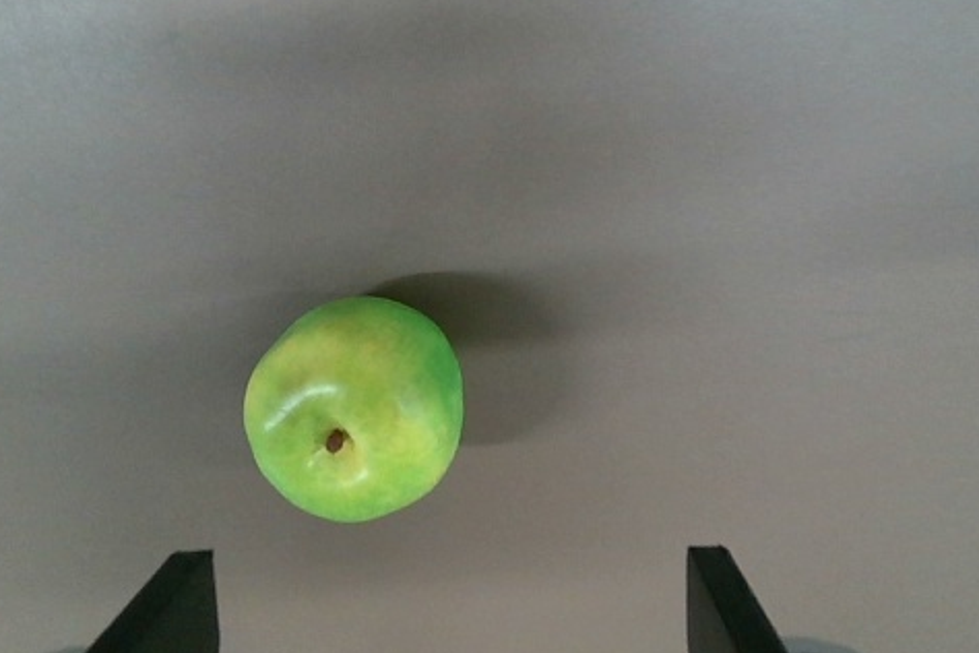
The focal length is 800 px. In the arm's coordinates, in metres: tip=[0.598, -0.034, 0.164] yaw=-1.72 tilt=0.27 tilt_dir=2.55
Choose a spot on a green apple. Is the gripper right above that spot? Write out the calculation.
Green apple: at (356, 397)
Going straight down, the gripper lands at: (523, 270)
Offset right in the image ≈ -0.053 m
Offset up in the image ≈ -0.025 m
Image right, in the arm's axes = (cos(yaw), sin(yaw)) = (cos(-1.72), sin(-1.72)) = (-0.149, -0.989)
Image up, in the arm's axes = (-sin(yaw), cos(yaw)) = (0.989, -0.149)
Move = offset right × image right + offset up × image up = -0.053 × (-0.149, -0.989) + (-0.025) × (0.989, -0.149) = (-0.017, 0.056) m
Target = tip + move = (0.598, -0.034) + (-0.017, 0.056) = (0.581, 0.022) m
Distance to move = √((-0.017)² + 0.056²) = 0.059 m
Lined up (within 0.02 m)? 0.059 ≥ 0.02, so no
